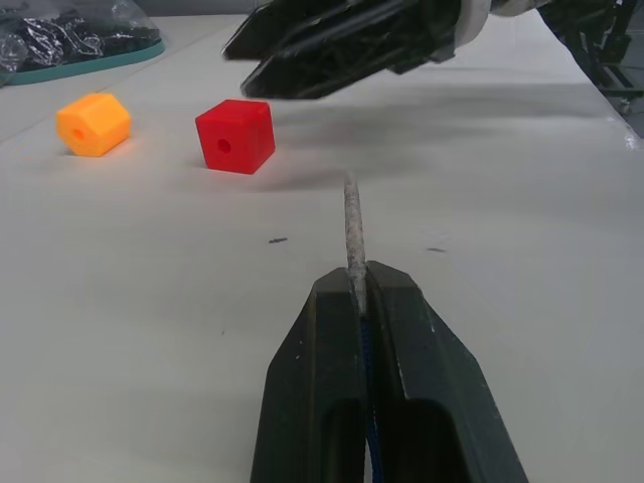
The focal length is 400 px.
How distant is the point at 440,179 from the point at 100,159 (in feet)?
0.63

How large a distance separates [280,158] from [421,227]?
94 millimetres

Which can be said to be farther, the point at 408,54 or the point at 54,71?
the point at 54,71

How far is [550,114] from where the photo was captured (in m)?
0.24

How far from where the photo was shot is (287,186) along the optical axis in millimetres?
196

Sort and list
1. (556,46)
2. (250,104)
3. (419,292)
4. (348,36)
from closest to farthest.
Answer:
(419,292) → (348,36) → (250,104) → (556,46)

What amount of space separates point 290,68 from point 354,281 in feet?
0.33

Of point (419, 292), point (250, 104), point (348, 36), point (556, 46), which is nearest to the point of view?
point (419, 292)

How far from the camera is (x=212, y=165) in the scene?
21.1 centimetres

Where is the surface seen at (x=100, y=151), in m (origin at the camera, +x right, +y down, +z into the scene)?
(-0.129, -0.051, 0.232)

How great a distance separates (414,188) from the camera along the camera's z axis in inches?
7.27

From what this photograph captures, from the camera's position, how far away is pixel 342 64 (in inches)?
6.15

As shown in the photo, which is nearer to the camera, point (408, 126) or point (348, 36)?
point (348, 36)

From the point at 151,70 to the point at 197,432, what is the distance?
1.260ft

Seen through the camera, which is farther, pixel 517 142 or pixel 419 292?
pixel 517 142

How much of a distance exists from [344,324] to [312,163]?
153 millimetres

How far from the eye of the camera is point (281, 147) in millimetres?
230

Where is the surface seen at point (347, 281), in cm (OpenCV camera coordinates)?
(0.6, 0.9, 8.4)

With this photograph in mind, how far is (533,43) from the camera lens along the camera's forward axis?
1.207 ft

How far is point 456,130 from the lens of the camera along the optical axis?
232mm

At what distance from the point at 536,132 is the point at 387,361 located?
8.31 inches

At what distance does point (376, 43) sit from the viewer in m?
0.15

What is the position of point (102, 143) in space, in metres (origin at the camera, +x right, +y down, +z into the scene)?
(-0.127, -0.055, 0.229)
